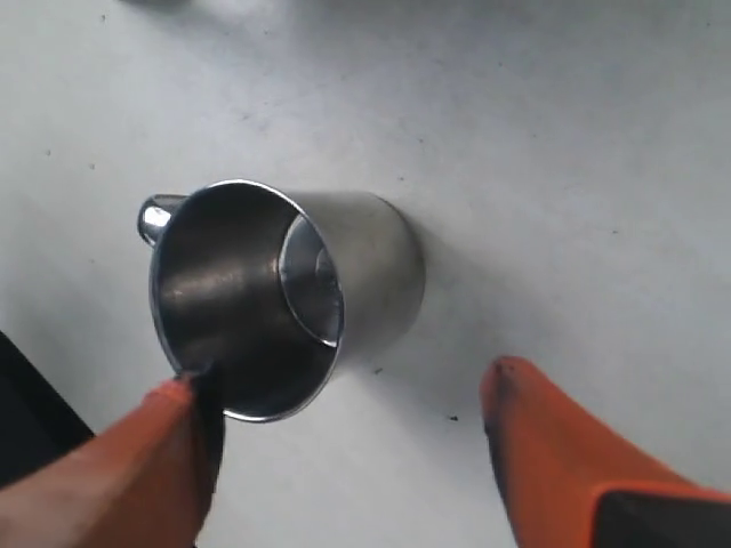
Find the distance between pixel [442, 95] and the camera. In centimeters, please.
Looks like 23.1 cm.

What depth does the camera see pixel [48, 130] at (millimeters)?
Looks like 356 mm.

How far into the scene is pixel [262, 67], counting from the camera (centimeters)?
Roughly 26.9 cm from the viewpoint.

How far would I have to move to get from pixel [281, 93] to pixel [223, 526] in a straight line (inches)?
Roughly 8.9 in.

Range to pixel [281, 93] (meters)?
It's 0.265 m away.

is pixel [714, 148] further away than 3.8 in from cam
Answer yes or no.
Yes

